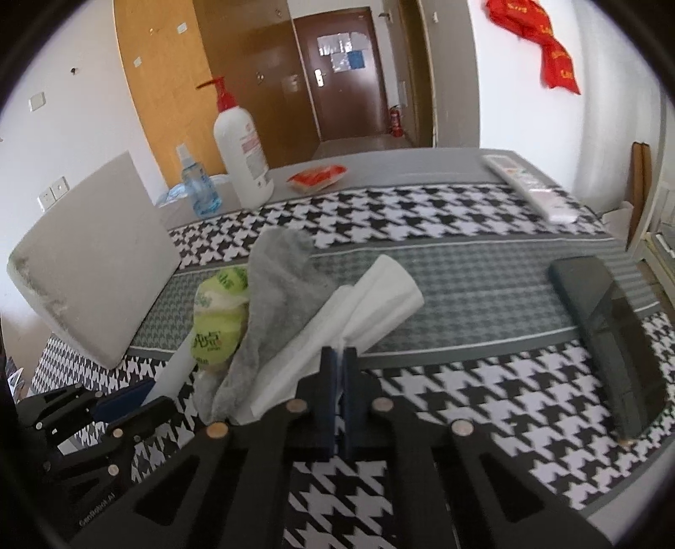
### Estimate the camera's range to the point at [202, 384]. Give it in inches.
5.3 in

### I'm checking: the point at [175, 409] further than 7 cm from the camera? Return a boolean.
true

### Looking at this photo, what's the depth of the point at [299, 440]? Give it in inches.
2.6 in

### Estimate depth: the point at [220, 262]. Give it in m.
0.261 m

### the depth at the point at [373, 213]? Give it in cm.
26.8 cm

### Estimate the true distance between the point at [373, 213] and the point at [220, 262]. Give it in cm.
17.4 cm

